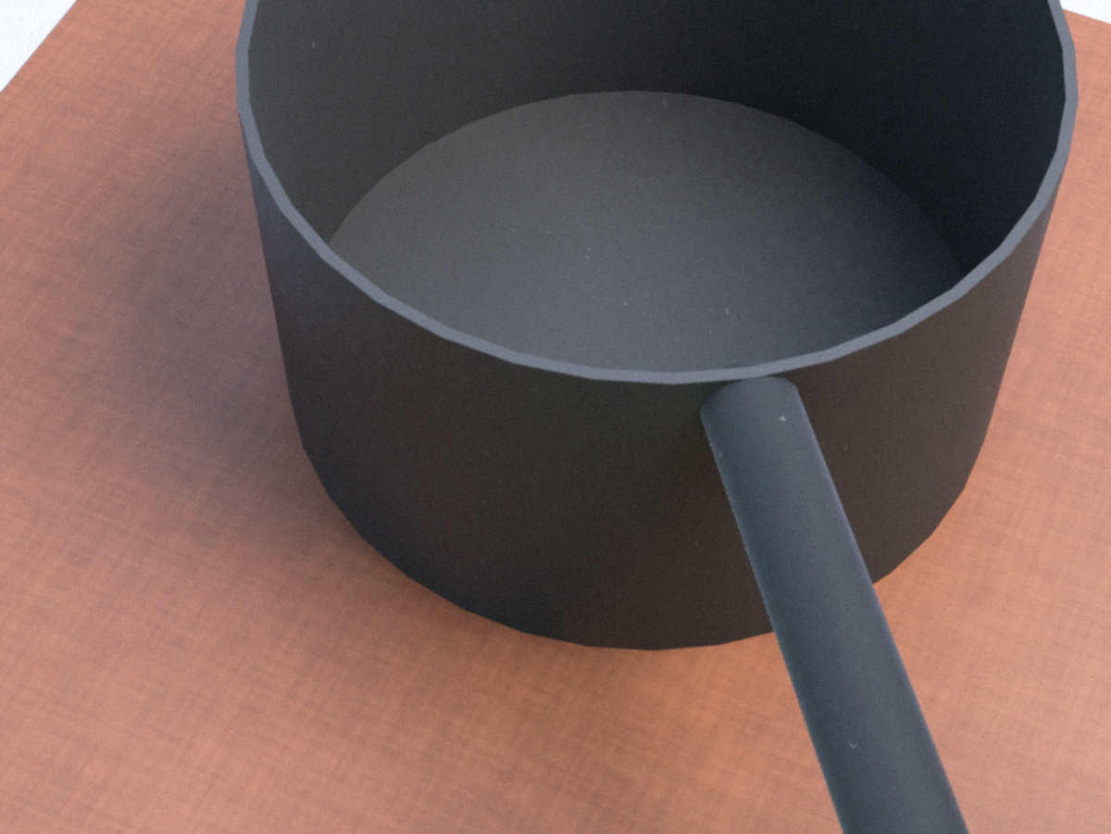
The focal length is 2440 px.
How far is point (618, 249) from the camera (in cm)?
69.0
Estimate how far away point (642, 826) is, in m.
0.59
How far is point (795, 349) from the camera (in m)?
0.67
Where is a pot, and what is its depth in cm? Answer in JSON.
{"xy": [662, 259], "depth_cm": 68.8}
